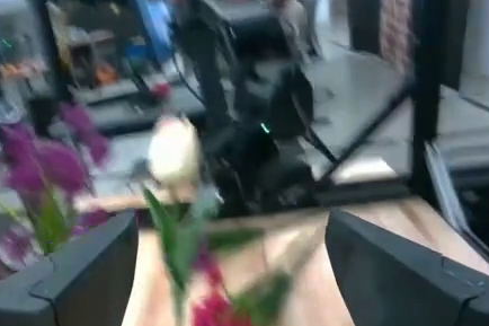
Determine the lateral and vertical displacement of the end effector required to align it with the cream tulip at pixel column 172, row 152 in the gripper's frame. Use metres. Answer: left: 0.030 metres and down: 0.028 metres
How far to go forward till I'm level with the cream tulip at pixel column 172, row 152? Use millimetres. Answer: about 151 millimetres
